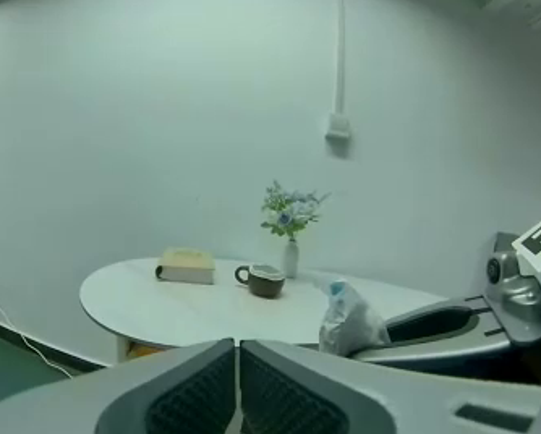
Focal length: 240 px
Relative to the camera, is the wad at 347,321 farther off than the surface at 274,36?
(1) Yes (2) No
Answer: (2)
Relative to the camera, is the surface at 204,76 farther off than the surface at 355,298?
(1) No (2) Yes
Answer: (2)
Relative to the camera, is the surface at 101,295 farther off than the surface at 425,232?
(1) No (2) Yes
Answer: (1)
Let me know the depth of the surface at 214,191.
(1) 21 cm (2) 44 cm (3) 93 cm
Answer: (3)
